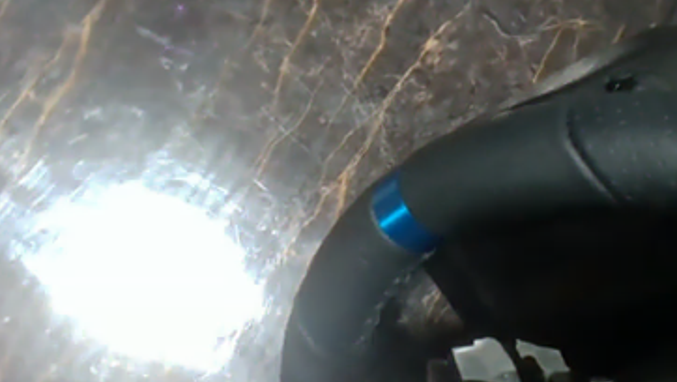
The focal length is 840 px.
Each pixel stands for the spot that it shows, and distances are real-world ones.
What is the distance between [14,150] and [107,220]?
55mm

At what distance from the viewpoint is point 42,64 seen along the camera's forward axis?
413 mm

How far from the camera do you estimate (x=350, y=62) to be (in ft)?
1.384

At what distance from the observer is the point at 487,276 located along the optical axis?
32.4 cm

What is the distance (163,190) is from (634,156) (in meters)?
0.266

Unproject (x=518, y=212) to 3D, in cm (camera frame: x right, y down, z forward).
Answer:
(4.7, 0.6, 21.9)

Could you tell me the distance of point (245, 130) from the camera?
1.366 ft

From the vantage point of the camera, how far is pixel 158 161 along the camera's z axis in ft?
1.353

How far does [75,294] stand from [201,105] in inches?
4.24

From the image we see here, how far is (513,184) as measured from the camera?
21.6 centimetres

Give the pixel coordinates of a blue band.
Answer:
(393, 210)

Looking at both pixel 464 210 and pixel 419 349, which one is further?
pixel 419 349

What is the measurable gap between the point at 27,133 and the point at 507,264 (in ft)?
0.783

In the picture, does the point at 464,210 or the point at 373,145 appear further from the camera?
the point at 373,145

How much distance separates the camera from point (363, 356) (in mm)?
296

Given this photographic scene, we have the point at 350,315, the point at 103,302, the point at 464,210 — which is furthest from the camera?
the point at 103,302

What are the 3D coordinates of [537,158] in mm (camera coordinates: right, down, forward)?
(50, -8, 210)

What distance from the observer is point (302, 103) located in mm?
419
